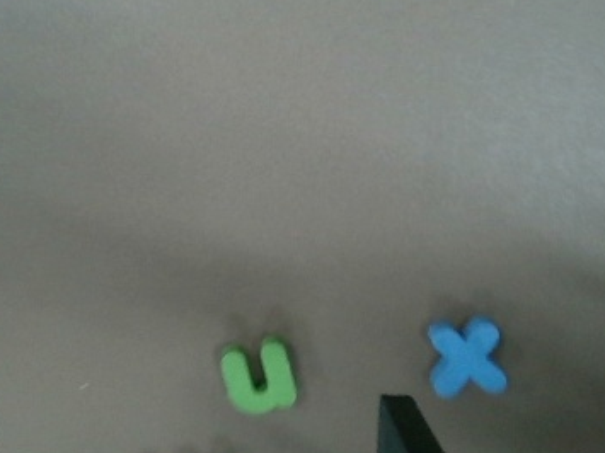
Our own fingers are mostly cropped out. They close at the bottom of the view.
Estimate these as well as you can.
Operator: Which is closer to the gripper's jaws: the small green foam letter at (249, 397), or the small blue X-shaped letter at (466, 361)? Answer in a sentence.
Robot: Out of the small green foam letter at (249, 397) and the small blue X-shaped letter at (466, 361), the TCP is closer to the small green foam letter.
